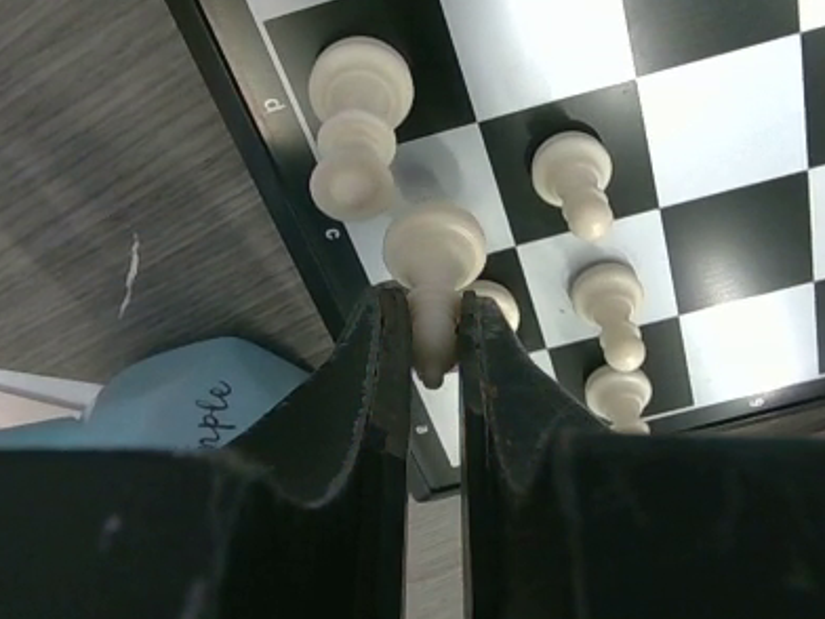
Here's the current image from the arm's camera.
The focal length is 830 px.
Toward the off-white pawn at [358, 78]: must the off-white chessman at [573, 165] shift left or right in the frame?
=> left
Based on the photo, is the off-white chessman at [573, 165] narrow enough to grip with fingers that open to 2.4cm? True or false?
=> true
